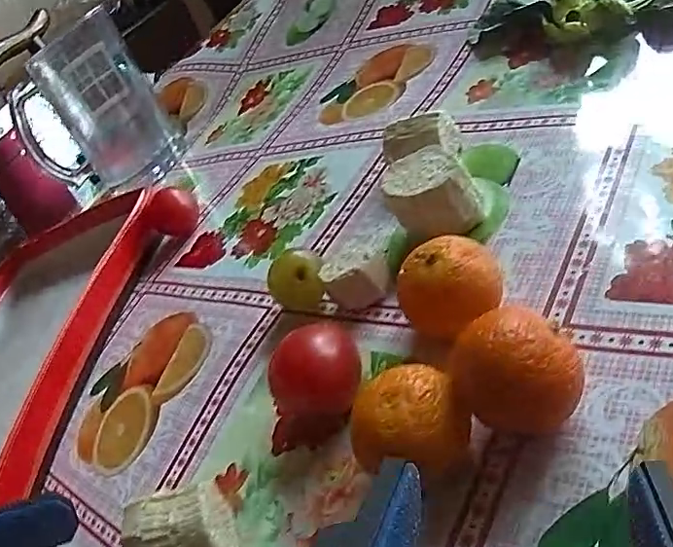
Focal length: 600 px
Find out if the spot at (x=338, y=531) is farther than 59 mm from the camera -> Yes.
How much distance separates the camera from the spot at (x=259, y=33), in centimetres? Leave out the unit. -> 55.2
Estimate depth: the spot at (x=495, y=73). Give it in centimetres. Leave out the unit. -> 32.5
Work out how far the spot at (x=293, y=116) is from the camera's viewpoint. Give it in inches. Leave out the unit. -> 16.7
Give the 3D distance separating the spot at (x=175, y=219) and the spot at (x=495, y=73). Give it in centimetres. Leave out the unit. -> 20.6
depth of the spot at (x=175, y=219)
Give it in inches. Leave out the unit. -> 14.0
